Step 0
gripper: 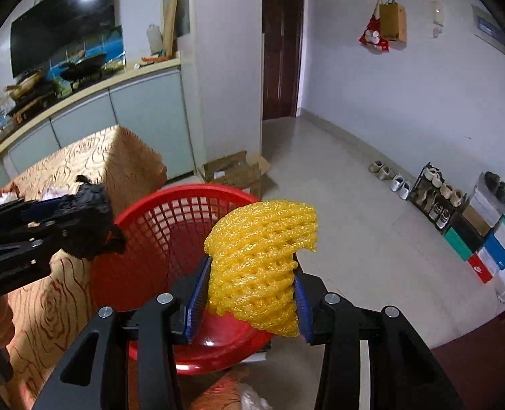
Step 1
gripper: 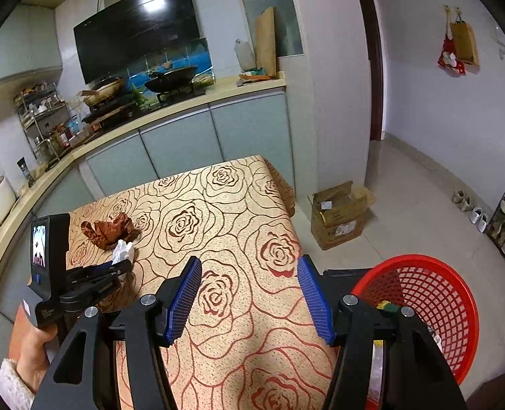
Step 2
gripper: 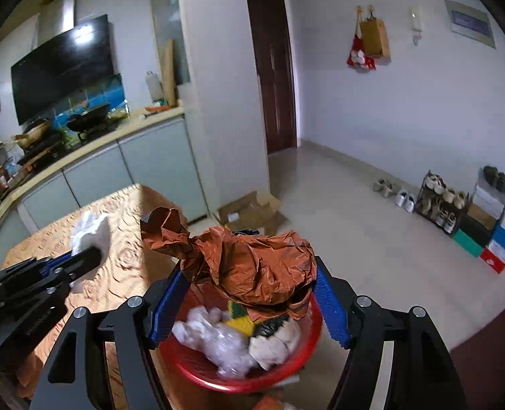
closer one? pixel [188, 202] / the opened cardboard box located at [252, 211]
The opened cardboard box located at [252, 211] is closer.

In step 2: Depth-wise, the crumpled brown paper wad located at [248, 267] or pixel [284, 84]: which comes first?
The nearer one is the crumpled brown paper wad located at [248, 267].

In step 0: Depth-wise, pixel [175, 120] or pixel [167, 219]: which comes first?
Pixel [167, 219] is nearer the lens.

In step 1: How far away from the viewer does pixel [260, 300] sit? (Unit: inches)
Around 8 inches.

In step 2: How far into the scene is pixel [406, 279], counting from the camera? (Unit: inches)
32 inches, roughly.

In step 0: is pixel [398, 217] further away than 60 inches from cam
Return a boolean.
false

